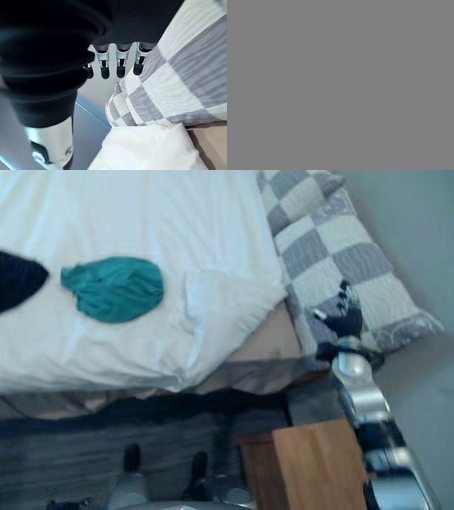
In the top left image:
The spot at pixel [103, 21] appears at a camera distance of 6.3 centimetres.
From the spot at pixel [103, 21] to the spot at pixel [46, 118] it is 8.6 centimetres.
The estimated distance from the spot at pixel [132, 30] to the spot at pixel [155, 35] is 2.1 centimetres.
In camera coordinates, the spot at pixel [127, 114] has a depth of 64.9 centimetres.
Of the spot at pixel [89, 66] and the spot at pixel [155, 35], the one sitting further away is the spot at pixel [89, 66].
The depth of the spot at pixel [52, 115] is 9.6 centimetres.
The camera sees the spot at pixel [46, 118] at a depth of 9.5 centimetres.
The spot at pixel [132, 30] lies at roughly 7.9 centimetres from the camera.
